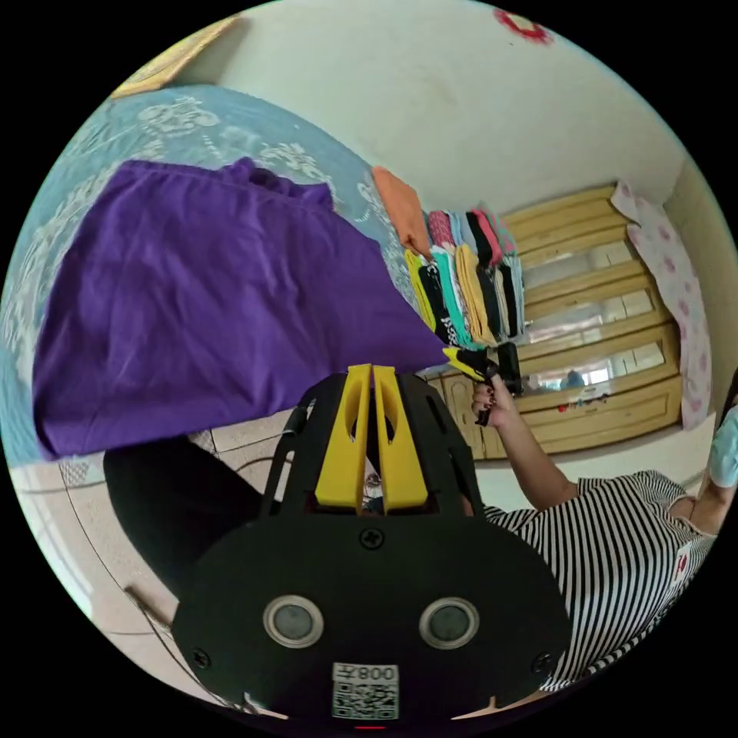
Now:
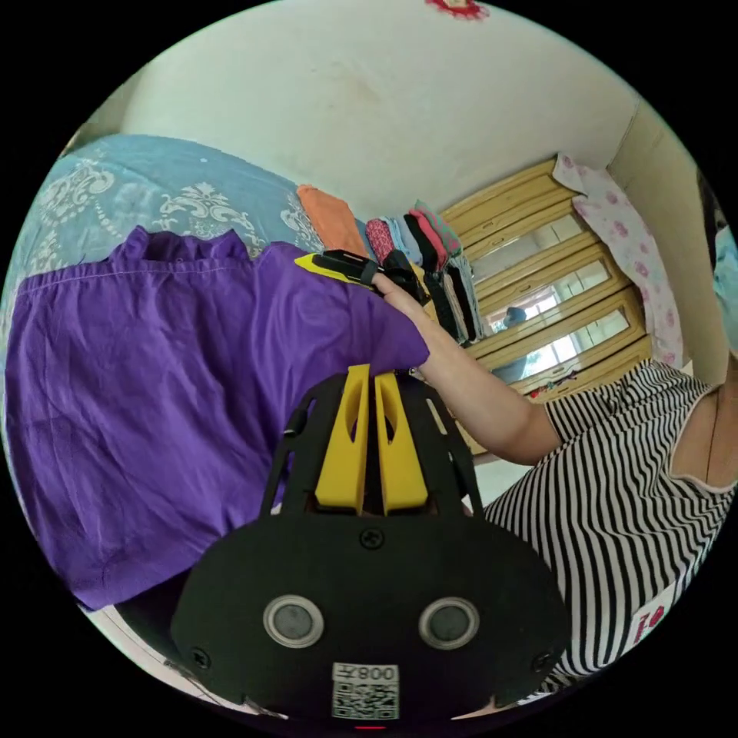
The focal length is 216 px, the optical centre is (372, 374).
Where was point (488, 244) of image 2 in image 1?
[542, 253]
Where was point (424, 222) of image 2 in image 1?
[484, 221]
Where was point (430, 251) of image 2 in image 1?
[485, 248]
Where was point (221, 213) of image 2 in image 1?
[310, 170]
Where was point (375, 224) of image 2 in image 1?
[438, 215]
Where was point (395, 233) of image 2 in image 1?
[455, 226]
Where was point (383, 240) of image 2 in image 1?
[443, 230]
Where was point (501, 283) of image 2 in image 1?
[549, 293]
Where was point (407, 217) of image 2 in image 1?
[469, 214]
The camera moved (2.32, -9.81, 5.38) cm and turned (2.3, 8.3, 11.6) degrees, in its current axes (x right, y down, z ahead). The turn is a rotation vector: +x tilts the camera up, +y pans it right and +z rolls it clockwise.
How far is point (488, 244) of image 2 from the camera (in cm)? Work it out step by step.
Match in image 1: (542, 253)
Lens distortion: too large to triangulate
Depth: about 125.9 cm
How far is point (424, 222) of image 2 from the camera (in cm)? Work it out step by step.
Match in image 1: (484, 221)
Lens distortion: too large to triangulate
Depth: about 111.0 cm
